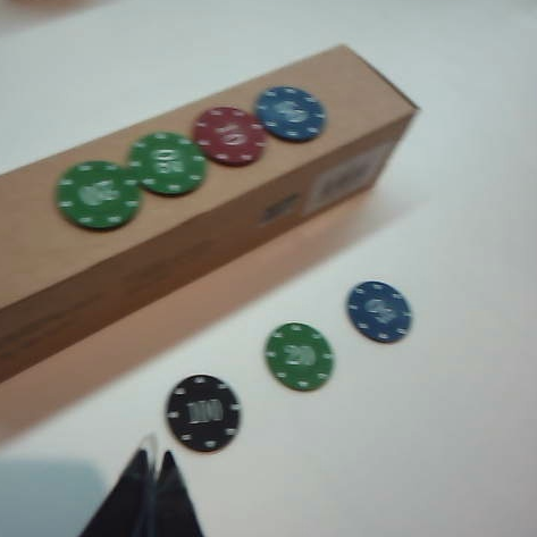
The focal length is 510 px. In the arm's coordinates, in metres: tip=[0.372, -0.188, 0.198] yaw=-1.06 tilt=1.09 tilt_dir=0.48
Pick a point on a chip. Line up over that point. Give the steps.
Chip: at (203, 413)
Spot straight below the gripper: below the image
Gap right in the image ≈ 0.020 m
Gap up in the image ≈ 0.061 m
Image right, in the arm's axes = (cos(yaw), sin(yaw)) = (cos(-1.06), sin(-1.06)) = (0.489, -0.872)
Image up, in the arm's axes = (-sin(yaw), cos(yaw)) = (0.872, 0.489)
Move = gap right · image right + gap up · image up = 0.020 · (0.489, -0.872) + 0.061 · (0.872, 0.489) = (0.063, 0.012) m
Target = tip + move = (0.372, -0.188) + (0.063, 0.012) = (0.435, -0.176) m
Length of the move = √(0.063² + 0.012²) = 0.064 m
Lined up before the move (within 0.02 m)? 0.064 ≥ 0.02, so no
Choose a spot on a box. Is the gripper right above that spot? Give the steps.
Box: at (1, 266)
Spot straight below the gripper: below the image
Gap right in the image ≈ -0.071 m
Gap up in the image ≈ 0.097 m
Image right, in the arm's axes = (cos(yaw), sin(yaw)) = (cos(-1.06), sin(-1.06)) = (0.489, -0.872)
Image up, in the arm's axes = (-sin(yaw), cos(yaw)) = (0.872, 0.489)
Move = gap right · image right + gap up · image up = -0.071 · (0.489, -0.872) + 0.097 · (0.872, 0.489) = (0.050, 0.109) m
Target = tip + move = (0.372, -0.188) + (0.050, 0.109) = (0.422, -0.079) m
Length of the move = √(0.050² + 0.109²) = 0.120 m
Lined up (within 0.02 m)? 0.120 ≥ 0.02, so no
